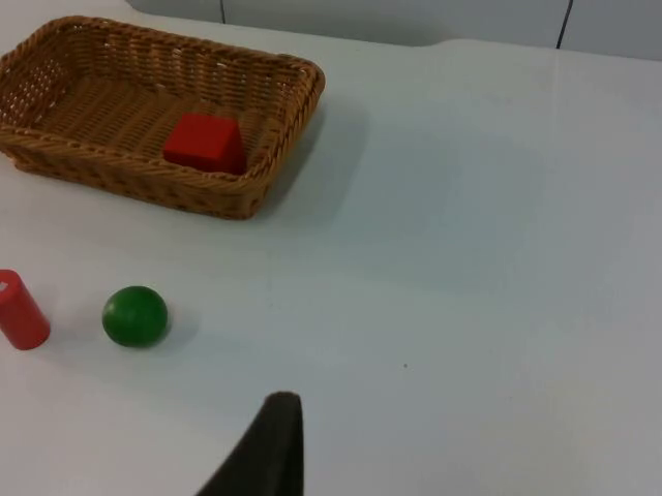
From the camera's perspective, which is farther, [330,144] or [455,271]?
[330,144]

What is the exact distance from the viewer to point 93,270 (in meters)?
0.512

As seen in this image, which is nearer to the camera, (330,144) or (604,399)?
(604,399)

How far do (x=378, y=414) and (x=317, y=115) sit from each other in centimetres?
33.8

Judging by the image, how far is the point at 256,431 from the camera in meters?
0.097

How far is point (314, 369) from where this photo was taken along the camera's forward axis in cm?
45.1

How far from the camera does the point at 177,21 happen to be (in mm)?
768

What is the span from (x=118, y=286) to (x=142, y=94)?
24.3 centimetres

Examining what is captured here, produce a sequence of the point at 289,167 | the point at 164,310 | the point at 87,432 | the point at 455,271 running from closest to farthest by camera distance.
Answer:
1. the point at 87,432
2. the point at 164,310
3. the point at 455,271
4. the point at 289,167

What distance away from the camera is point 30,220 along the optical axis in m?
0.548

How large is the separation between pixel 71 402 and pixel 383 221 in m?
0.282

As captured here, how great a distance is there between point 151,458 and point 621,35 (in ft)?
2.114

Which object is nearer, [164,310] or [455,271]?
[164,310]

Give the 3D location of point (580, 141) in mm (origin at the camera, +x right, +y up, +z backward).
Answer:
(243, 121, -616)

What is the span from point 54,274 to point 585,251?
0.432 meters

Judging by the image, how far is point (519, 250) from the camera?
1.722ft

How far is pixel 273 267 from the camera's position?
0.513 meters

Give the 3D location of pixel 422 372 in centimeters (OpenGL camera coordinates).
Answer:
(6.6, -7.6, -44.9)

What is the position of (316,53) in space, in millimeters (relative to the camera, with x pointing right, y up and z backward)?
(-16, 243, -721)

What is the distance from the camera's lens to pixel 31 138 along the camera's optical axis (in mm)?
522

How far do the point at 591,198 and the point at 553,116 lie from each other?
122mm

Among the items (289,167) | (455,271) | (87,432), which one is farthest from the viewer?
(289,167)

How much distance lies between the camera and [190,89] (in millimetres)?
638
